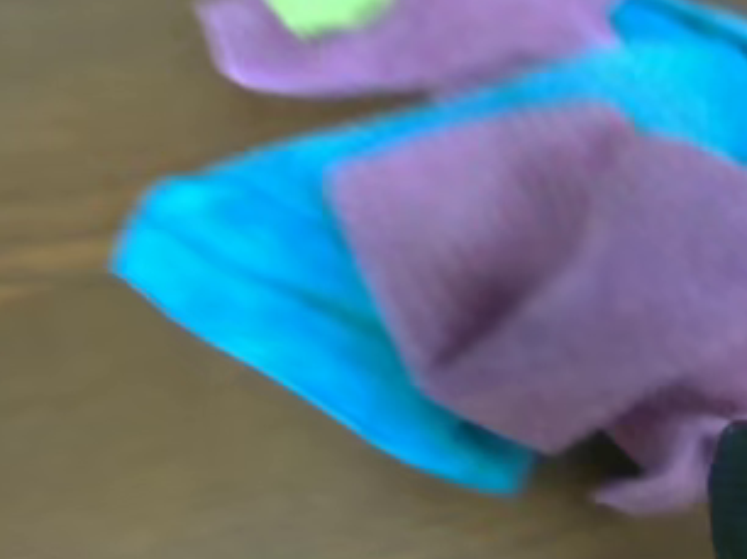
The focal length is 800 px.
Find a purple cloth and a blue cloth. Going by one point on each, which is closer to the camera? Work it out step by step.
Purple cloth: pixel (628, 294), depth ≈ 24.2 cm
Blue cloth: pixel (233, 252), depth ≈ 34.7 cm
Depths: 24.2 < 34.7
Closer: purple cloth
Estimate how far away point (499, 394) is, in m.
0.250
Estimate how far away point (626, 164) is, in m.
0.266
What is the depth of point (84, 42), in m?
0.430
